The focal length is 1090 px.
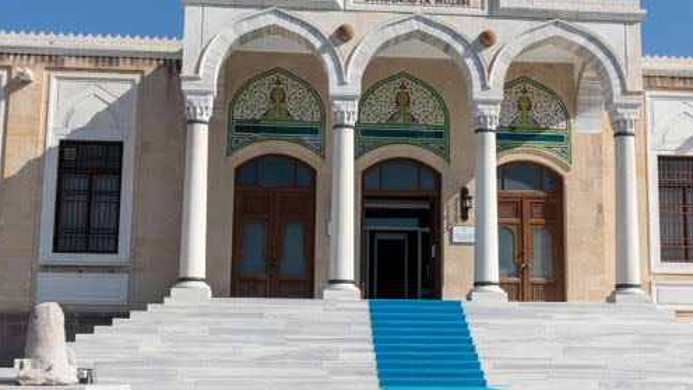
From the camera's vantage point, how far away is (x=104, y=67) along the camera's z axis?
59.9 feet

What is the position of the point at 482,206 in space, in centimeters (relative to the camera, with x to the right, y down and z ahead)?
(208, 17, 1655)

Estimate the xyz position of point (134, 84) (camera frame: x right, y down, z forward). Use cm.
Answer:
(-348, -182, 1826)

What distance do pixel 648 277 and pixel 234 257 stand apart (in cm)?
695

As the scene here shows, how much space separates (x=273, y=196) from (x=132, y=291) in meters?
2.79

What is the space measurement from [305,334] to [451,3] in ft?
19.1

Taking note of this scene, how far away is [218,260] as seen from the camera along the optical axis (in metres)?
18.1

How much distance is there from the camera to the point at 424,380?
515 inches

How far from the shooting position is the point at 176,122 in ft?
59.6

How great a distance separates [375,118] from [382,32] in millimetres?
2178

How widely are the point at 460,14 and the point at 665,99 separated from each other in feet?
14.2

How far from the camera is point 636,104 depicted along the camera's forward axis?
1677 cm

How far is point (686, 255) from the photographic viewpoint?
59.9ft

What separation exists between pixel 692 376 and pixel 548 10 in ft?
20.9

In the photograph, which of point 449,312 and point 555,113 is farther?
point 555,113

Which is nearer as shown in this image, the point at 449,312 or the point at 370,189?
the point at 449,312

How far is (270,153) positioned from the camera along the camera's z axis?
18.5 meters

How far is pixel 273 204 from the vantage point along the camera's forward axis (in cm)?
1850

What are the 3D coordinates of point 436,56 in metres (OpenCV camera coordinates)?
(1.52, -2.33, 18.30)

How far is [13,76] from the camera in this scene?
18.1 m
